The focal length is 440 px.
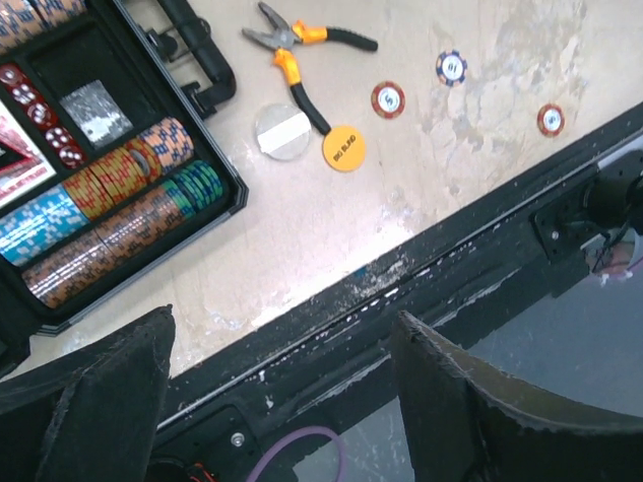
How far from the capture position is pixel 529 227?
548mm

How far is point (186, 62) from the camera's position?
41.0cm

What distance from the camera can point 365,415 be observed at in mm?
483

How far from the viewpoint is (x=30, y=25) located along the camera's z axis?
1.127ft

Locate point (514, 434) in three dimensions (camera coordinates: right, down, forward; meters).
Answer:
(0.028, 0.028, 0.064)

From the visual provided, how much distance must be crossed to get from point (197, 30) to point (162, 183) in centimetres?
14.6

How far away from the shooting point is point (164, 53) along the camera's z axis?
0.38 m

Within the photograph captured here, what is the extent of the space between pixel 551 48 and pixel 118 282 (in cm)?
56.8

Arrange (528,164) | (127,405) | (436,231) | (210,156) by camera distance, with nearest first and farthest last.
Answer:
1. (127,405)
2. (210,156)
3. (436,231)
4. (528,164)

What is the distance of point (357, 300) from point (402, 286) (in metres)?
0.06

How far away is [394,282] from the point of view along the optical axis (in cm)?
49.8

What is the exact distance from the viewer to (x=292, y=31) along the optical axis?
0.44m

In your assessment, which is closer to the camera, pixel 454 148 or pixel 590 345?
pixel 454 148

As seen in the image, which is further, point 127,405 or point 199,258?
point 199,258

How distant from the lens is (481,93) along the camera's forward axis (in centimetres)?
52.3

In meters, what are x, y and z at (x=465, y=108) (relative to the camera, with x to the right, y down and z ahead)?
(0.168, -0.156, 0.517)

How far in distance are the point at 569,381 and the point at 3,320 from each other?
63.1cm

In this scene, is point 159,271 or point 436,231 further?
point 436,231

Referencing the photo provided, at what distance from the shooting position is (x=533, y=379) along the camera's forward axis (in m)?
0.55

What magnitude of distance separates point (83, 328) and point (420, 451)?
38.0cm

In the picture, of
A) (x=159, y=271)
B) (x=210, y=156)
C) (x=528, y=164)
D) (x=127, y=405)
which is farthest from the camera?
(x=528, y=164)

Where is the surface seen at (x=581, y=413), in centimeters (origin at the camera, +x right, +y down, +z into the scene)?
(4.1, 2.7, 6.9)

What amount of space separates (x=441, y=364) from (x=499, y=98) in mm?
512
